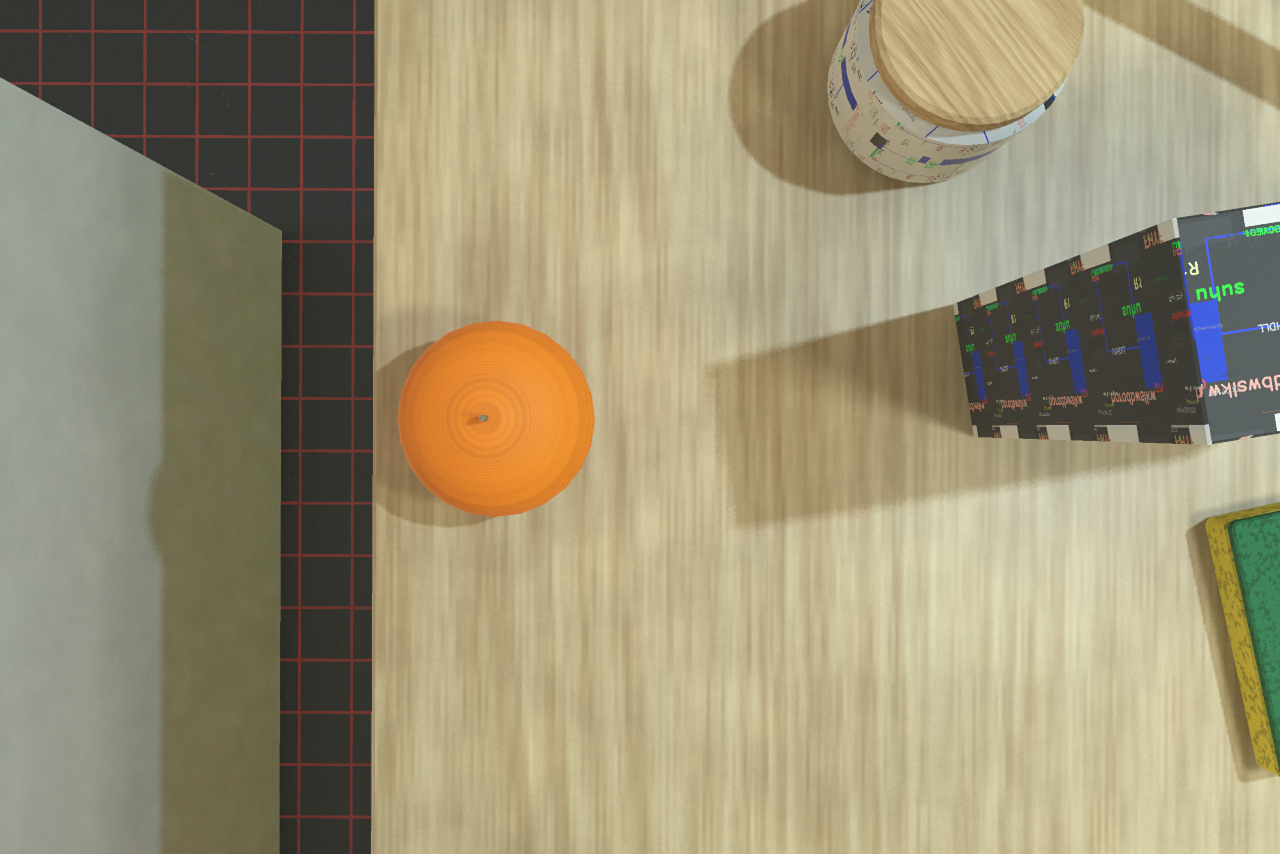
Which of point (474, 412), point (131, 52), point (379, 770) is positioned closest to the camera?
point (474, 412)

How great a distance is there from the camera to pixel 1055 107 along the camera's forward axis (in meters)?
0.535

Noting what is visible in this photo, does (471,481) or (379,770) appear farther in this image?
(379,770)

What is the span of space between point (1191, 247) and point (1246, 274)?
16 millimetres

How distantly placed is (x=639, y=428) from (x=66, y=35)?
104.0 cm

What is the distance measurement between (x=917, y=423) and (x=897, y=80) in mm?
162

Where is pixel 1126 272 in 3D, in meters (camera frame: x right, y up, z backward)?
(0.142, 0.045, -0.347)

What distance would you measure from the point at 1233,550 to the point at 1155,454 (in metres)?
0.053

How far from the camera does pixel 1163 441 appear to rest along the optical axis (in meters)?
0.340

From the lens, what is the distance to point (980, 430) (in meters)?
0.522

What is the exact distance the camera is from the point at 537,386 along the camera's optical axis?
0.465m

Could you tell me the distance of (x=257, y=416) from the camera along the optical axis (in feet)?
3.895

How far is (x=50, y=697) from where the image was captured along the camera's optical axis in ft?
2.533

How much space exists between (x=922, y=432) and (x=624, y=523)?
14.0 cm

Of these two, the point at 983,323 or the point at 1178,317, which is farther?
the point at 983,323

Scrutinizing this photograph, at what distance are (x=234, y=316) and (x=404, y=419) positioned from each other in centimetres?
71.1

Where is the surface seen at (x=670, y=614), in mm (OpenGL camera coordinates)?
(14, -84, -535)

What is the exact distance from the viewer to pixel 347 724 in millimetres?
1266

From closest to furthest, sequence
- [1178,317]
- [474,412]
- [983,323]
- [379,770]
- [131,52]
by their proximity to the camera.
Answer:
[1178,317]
[474,412]
[983,323]
[379,770]
[131,52]

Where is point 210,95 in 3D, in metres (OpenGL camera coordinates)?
(-0.458, 0.353, -1.265)

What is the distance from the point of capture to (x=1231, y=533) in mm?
510

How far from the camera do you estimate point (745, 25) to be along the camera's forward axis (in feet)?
1.755

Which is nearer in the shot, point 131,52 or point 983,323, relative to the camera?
point 983,323
